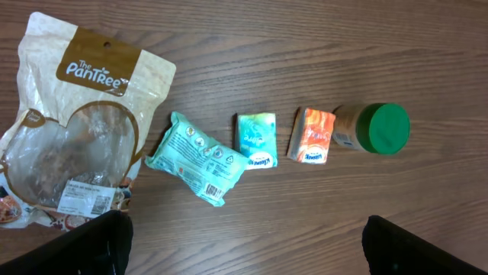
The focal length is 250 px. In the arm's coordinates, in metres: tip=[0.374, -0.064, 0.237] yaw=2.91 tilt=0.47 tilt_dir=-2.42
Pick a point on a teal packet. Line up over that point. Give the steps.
Teal packet: at (192, 156)
Going straight down, the gripper lands at: (194, 151)
Offset right in the picture: about -0.001 m
Offset up in the picture: about -0.006 m
Picture right, in the arm's axes = (cos(yaw), sin(yaw)) = (cos(2.91), sin(2.91)) = (-0.973, 0.230)
Picture up, in the arm's axes = (-sin(yaw), cos(yaw)) = (-0.230, -0.973)
Move = offset right * picture right + offset up * picture up = -0.001 * (-0.973, 0.230) + (-0.006) * (-0.230, -0.973) = (0.002, 0.006) m
Goal = tip + move = (0.374, -0.064) + (0.002, 0.006) = (0.376, -0.058) m
Distance to move = sqrt(0.002^2 + 0.006^2) = 0.006 m
Already lined up (within 0.02 m)? 0.006 < 0.02, so yes
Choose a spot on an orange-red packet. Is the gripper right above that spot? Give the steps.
Orange-red packet: at (314, 121)
Going straight down, the gripper lands at: (194, 151)
Offset right in the picture: about 0.164 m
Offset up in the picture: about 0.038 m
Picture right, in the arm's axes = (cos(yaw), sin(yaw)) = (cos(2.91), sin(2.91)) = (-0.973, 0.230)
Picture up, in the arm's axes = (-sin(yaw), cos(yaw)) = (-0.230, -0.973)
Move = offset right * picture right + offset up * picture up = 0.164 * (-0.973, 0.230) + 0.038 * (-0.230, -0.973) = (-0.168, 0.001) m
Goal = tip + move = (0.374, -0.064) + (-0.168, 0.001) = (0.206, -0.063) m
Distance to move = sqrt((-0.168)^2 + 0.001^2) = 0.168 m
Lined up (within 0.02 m)? 0.168 >= 0.02, so no
